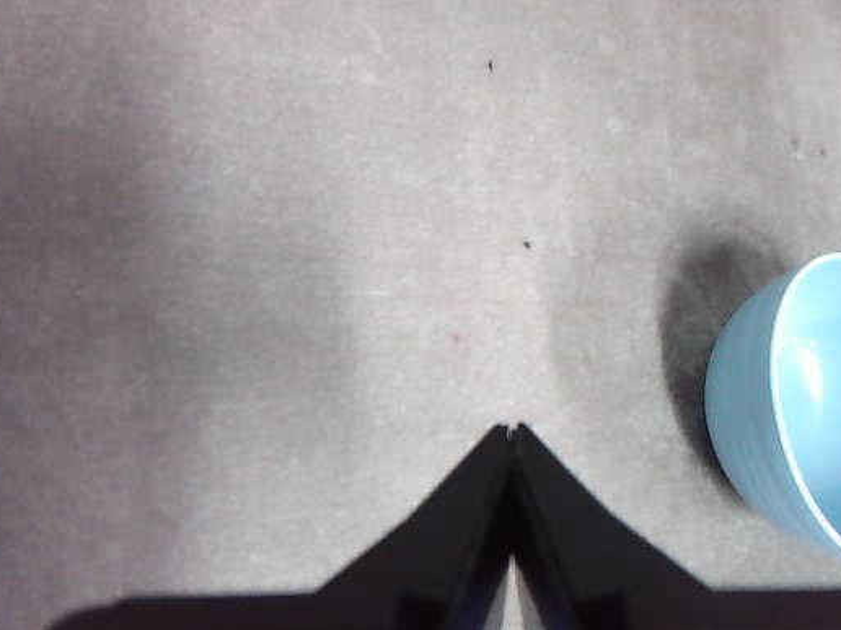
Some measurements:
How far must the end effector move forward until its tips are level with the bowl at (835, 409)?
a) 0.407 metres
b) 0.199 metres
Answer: b) 0.199 metres
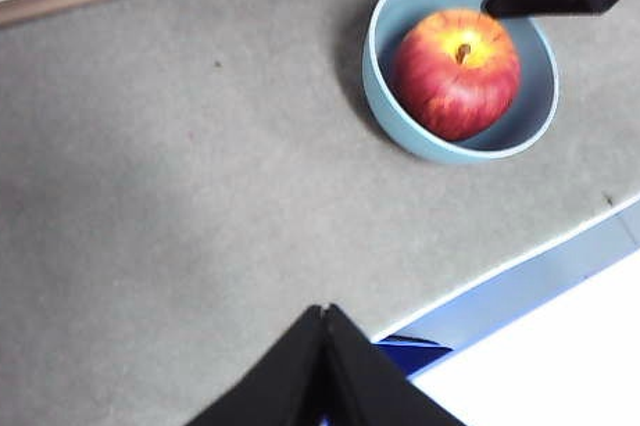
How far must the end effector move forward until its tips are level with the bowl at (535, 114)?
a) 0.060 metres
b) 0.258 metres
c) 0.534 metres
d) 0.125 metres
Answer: b) 0.258 metres
